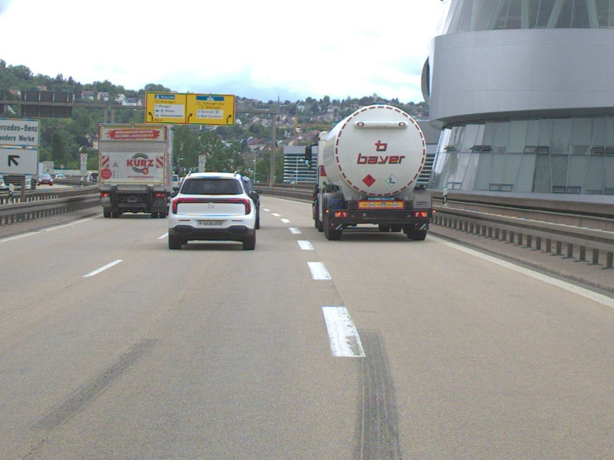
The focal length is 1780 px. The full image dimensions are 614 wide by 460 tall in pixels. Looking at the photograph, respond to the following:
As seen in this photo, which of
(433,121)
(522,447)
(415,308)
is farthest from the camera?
(433,121)

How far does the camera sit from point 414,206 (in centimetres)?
4311

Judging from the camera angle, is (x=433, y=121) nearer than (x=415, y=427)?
No

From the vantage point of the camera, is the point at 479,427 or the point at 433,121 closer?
the point at 479,427

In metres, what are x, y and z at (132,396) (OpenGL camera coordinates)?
(-1.23, -1.17, -12.60)

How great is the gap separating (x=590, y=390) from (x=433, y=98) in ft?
99.1

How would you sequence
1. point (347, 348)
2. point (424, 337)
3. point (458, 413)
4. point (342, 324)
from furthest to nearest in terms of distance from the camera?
point (342, 324)
point (424, 337)
point (347, 348)
point (458, 413)

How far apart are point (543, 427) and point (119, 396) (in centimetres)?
311

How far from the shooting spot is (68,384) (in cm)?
1325

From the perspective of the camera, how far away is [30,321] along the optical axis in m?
18.6

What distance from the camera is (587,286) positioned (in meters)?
25.7

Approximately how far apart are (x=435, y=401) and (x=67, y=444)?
320cm

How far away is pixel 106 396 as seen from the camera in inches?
494

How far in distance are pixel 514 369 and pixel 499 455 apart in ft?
14.9

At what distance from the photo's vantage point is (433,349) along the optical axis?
16359 mm

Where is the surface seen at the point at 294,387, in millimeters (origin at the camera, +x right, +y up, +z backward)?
(-94, -1164, -13244)

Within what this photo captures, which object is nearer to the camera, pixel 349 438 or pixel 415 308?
pixel 349 438

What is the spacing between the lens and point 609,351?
16.1 meters

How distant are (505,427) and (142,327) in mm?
7592

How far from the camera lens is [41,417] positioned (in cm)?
1145

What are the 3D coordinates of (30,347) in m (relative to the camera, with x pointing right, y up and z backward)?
(-2.49, -1.05, -16.04)

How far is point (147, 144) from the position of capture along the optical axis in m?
65.8

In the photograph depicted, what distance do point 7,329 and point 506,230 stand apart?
2853 centimetres
